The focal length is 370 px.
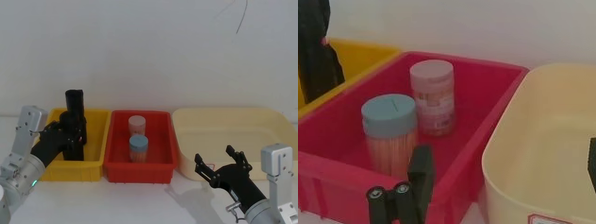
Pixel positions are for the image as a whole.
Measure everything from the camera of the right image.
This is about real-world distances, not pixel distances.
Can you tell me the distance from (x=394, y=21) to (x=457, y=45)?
10.5cm

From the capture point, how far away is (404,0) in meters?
0.540

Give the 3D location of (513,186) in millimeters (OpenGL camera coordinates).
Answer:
(66, -73, -369)

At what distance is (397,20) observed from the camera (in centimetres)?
56.2

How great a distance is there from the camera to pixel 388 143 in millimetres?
346

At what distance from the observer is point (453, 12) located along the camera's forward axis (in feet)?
1.692

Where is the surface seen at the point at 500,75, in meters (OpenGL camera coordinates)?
(0.066, 0.045, -0.450)

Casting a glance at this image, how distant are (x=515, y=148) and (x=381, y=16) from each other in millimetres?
314

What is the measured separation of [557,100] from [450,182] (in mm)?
220

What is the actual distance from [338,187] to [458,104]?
215mm

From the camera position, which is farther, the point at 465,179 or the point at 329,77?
the point at 329,77

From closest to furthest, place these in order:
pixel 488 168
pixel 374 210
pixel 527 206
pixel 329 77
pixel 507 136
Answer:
pixel 374 210, pixel 527 206, pixel 488 168, pixel 507 136, pixel 329 77

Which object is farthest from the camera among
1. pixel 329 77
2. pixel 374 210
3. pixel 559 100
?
pixel 329 77

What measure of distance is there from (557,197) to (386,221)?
0.249 meters

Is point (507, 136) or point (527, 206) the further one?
point (507, 136)

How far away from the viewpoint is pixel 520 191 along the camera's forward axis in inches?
14.44

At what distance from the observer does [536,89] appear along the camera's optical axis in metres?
0.429

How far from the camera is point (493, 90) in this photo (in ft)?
1.520

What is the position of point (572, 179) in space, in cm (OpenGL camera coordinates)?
(12.8, -6.9, -37.4)

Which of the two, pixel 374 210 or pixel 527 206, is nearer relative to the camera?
pixel 374 210

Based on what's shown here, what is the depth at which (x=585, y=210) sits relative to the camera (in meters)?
0.339

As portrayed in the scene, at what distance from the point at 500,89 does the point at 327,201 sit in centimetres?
22.9

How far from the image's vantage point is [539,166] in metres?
0.393
